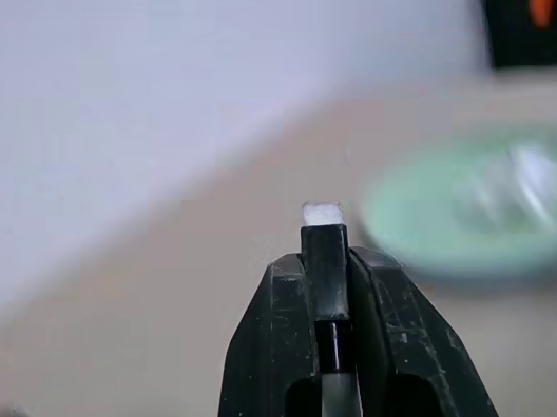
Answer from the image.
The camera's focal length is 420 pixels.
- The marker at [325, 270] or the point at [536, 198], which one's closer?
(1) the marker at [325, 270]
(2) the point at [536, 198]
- (1) the marker at [325, 270]
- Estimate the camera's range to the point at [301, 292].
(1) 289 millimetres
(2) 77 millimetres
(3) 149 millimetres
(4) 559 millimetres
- (2) 77 millimetres
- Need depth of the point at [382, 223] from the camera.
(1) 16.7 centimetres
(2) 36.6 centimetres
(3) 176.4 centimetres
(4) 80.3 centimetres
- (2) 36.6 centimetres
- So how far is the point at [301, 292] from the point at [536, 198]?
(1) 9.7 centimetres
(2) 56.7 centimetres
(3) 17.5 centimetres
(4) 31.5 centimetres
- (4) 31.5 centimetres
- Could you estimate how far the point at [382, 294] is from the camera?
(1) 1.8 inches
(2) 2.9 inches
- (2) 2.9 inches
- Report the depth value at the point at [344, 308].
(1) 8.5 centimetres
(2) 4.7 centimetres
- (1) 8.5 centimetres
